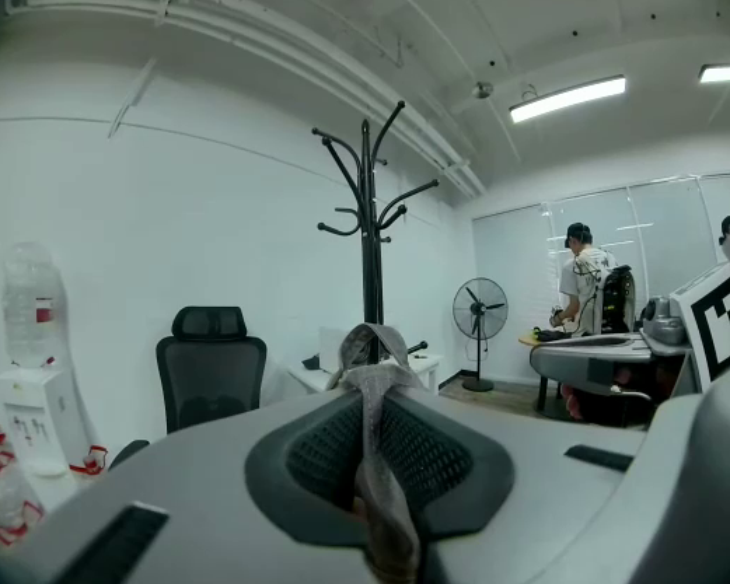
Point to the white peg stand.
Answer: I can't find the white peg stand in this picture.
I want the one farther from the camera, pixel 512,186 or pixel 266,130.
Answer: pixel 512,186
